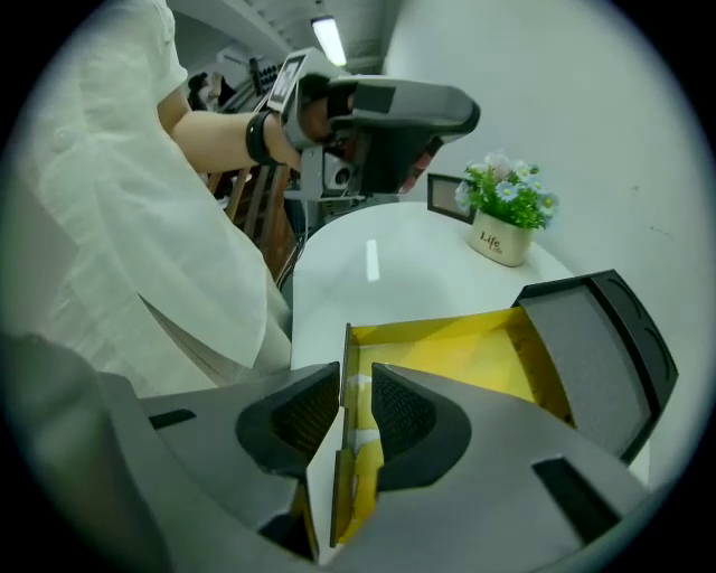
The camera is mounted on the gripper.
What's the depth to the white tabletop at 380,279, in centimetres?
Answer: I'd estimate 28.6 cm.
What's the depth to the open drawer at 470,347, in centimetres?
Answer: I'd estimate 17.4 cm.
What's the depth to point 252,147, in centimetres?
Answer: I'd estimate 13.5 cm.
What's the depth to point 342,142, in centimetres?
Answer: I'd estimate 13.2 cm.
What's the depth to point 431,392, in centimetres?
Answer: I'd estimate 6.5 cm.
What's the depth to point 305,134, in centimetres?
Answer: I'd estimate 11.2 cm.
